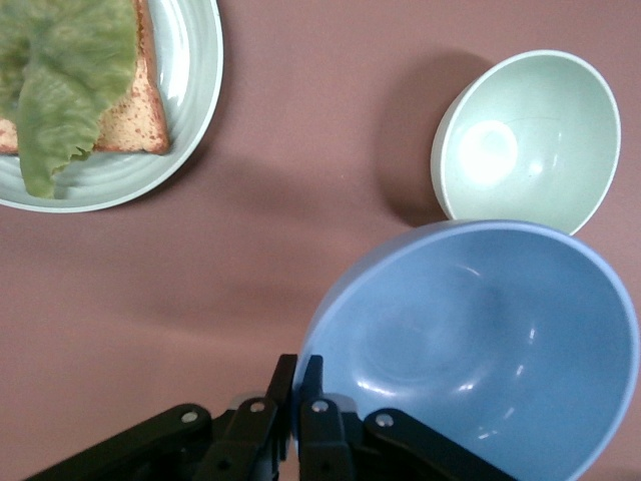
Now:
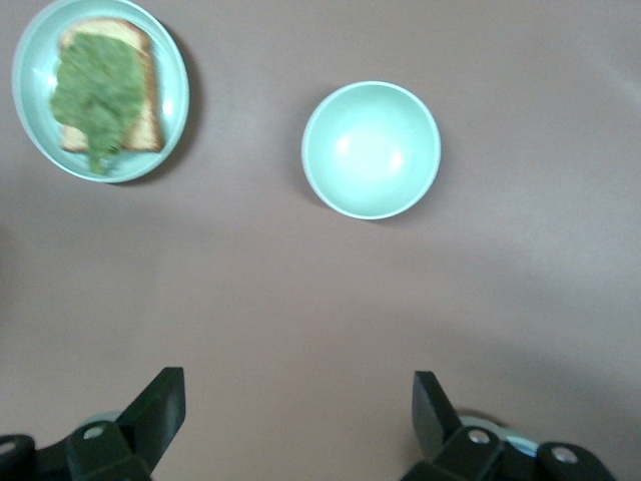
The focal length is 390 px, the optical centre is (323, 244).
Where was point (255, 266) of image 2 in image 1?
hidden
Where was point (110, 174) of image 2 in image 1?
[70, 196]
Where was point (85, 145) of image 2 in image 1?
[10, 143]
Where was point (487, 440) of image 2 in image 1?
on the gripper
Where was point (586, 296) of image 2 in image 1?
out of view
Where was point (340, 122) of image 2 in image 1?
[470, 109]
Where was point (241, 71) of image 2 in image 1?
[307, 12]
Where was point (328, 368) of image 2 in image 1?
hidden
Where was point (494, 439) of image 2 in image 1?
on the gripper
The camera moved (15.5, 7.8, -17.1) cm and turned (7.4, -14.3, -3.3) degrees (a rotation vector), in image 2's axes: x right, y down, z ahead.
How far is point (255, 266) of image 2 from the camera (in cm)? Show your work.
Same point in image 1: hidden, so can't triangulate
Depth ≈ 46.8 cm
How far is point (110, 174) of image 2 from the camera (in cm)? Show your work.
Same point in image 1: (70, 196)
Lens distortion: small
Without the rotation = (70, 196) rotated by (-7.4, 14.3, 3.3) degrees = (194, 239)
Parallax in x = 194 - 110 = 84 px
Pixels from centre = 194 - 323 = -129 px
Depth = (focal length × move right - pixels from centre × move ahead) / parallax = (390 × 15.5 - (-129) × (-17.1)) / 84 = (6045 - 2205.9) / 84 = 3839.1 / 84 = 45.7 cm
